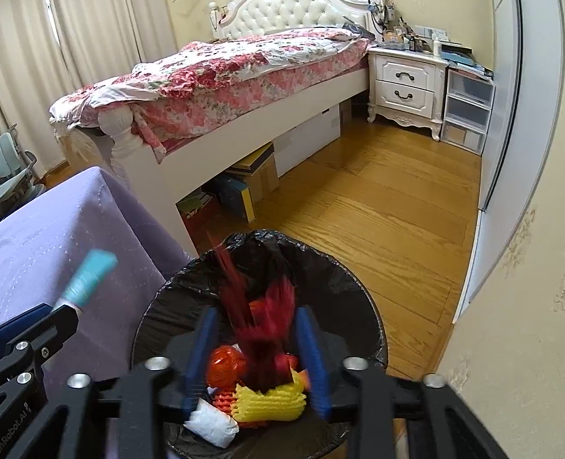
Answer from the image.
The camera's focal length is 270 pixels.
At which pixel can you see a white crumpled wad, and how far away, in cm?

[214, 430], 21.4 cm

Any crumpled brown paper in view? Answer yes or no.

No

